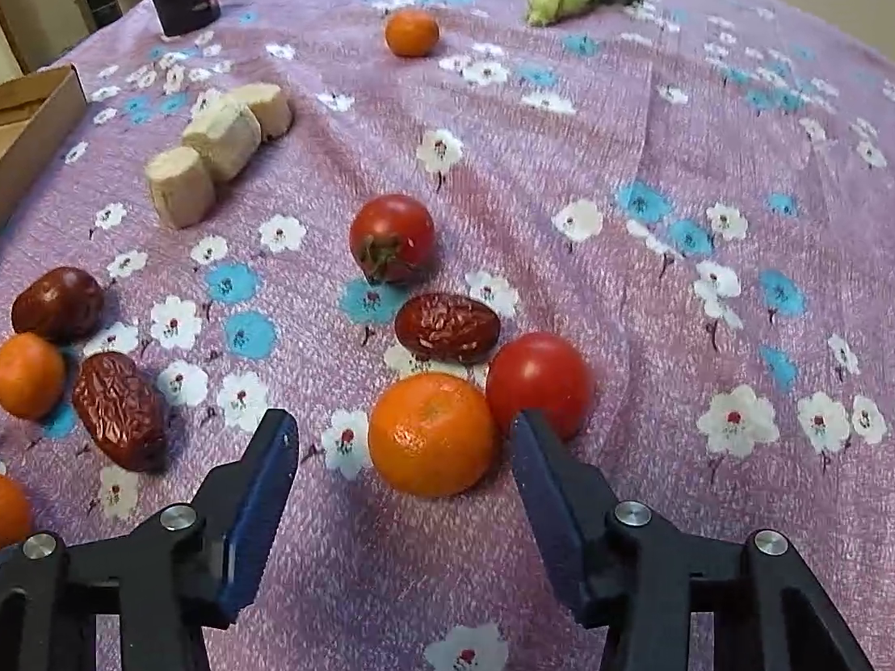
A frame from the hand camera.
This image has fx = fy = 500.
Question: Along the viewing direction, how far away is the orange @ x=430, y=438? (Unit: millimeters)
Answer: ~119 millimeters

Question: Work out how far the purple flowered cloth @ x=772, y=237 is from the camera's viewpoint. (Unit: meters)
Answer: ~0.175 meters

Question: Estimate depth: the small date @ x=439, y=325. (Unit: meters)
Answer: ~0.150 meters

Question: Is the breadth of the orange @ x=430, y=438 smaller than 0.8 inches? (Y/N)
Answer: N

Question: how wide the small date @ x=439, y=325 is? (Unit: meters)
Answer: ~0.021 meters

